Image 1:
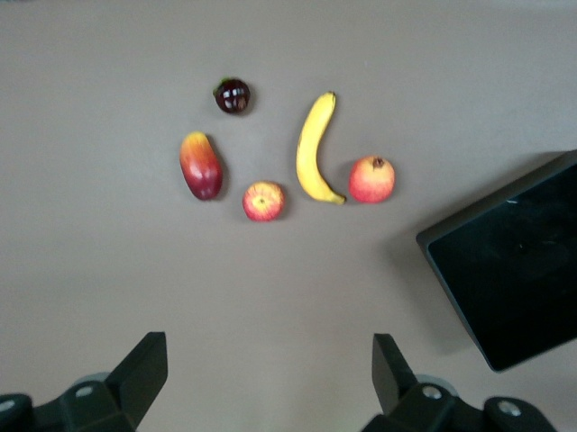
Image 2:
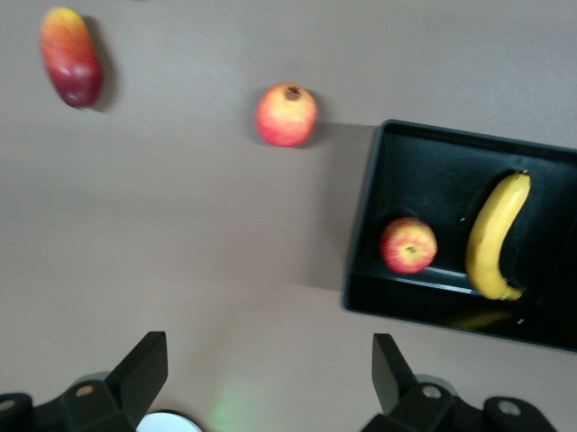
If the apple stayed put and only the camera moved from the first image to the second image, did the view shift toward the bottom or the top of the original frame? the bottom
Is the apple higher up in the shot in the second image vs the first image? yes
